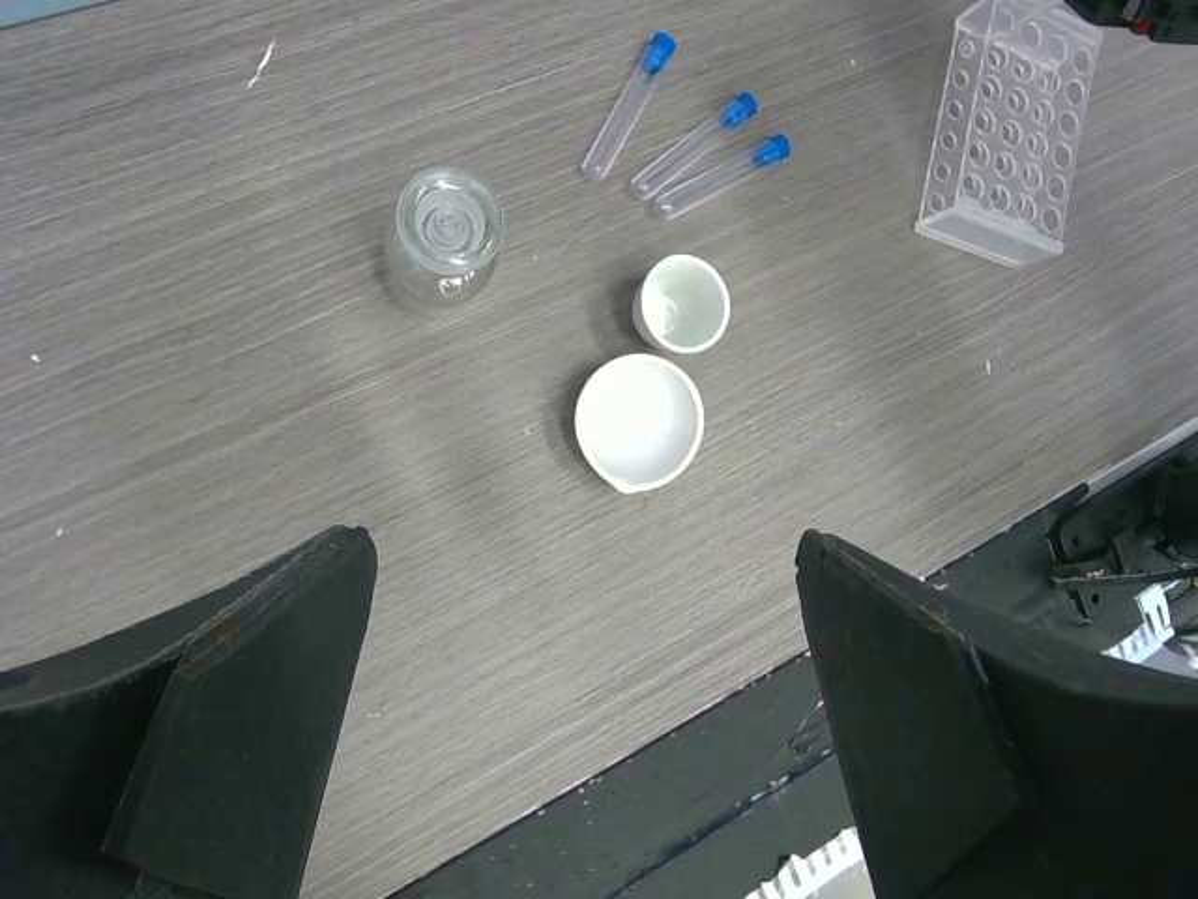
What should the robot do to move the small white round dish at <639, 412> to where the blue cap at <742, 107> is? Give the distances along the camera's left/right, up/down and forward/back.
2.1 inches right / 6.3 inches up / 0.6 inches forward
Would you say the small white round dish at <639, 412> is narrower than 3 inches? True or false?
true
